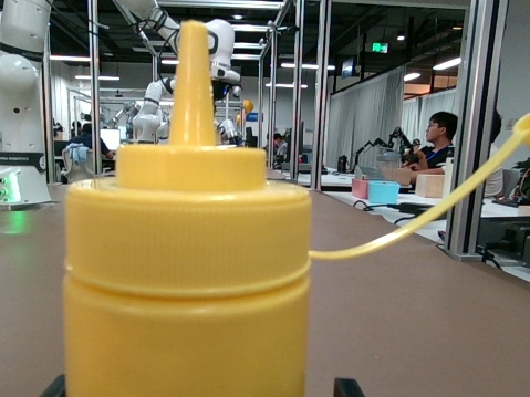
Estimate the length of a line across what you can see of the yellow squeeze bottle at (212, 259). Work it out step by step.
Physical size ~ 5.7 cm
Endpoints: (66, 256), (308, 261)
Apparent size = sqrt((308 - 66)**2 + (261 - 256)**2) = 242 px
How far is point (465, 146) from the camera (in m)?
0.718
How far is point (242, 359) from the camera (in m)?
0.094
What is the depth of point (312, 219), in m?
1.088
